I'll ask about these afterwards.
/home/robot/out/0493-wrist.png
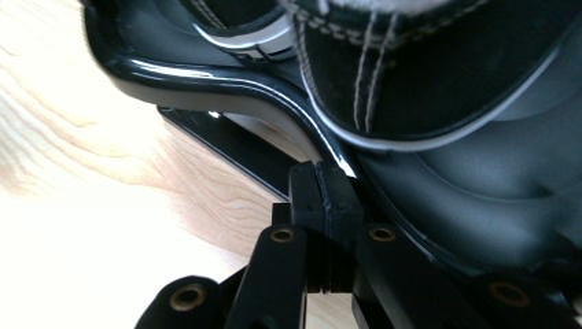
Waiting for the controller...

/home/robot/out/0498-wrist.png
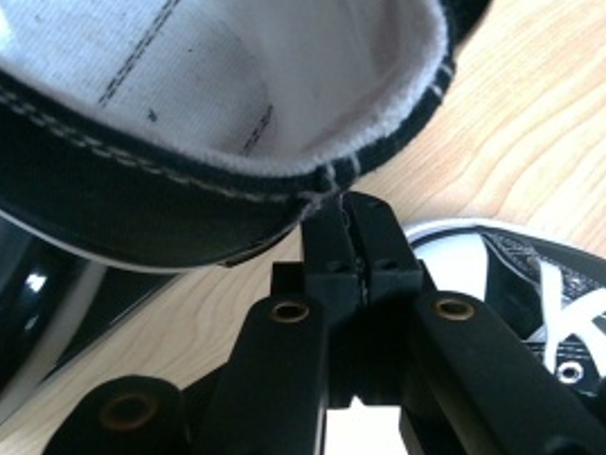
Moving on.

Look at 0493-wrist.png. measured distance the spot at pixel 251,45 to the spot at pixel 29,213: 24 centimeters
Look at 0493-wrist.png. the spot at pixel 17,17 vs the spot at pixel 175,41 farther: The spot at pixel 17,17
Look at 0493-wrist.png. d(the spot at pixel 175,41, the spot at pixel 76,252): 17 centimeters
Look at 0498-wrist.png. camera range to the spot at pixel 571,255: 21 centimeters
